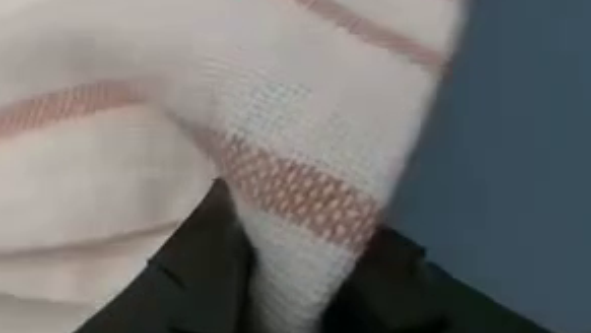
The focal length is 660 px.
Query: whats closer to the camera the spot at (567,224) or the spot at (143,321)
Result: the spot at (143,321)
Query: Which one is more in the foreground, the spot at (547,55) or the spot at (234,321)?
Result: the spot at (234,321)
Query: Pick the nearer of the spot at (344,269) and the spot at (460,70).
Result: the spot at (344,269)
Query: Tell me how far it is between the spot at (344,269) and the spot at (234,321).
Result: about 1.7 cm
